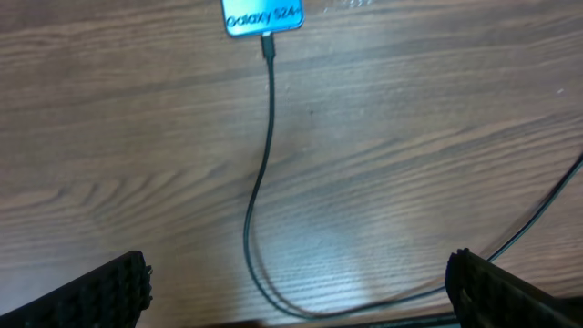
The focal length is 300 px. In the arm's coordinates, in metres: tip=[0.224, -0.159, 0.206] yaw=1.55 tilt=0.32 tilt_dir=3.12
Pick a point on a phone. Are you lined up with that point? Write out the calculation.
Phone: pixel (256, 17)
Where the gripper would land: (290, 169)
Gap right in the image ≈ -0.034 m
Gap up in the image ≈ 0.145 m
Image right, in the arm's axes = (cos(yaw), sin(yaw)) = (cos(1.55), sin(1.55)) = (0.021, 1.000)
Image up, in the arm's axes = (-sin(yaw), cos(yaw)) = (-1.000, 0.021)
Move = gap right × image right + gap up × image up = -0.034 × (0.021, 1.000) + 0.145 × (-1.000, 0.021) = (-0.146, -0.031) m
Target = tip + move = (0.224, -0.159) + (-0.146, -0.031) = (0.078, -0.190) m
Distance to move = √((-0.146)² + (-0.031)²) = 0.149 m
Lined up (within 0.02 m)? 0.149 ≥ 0.02, so no
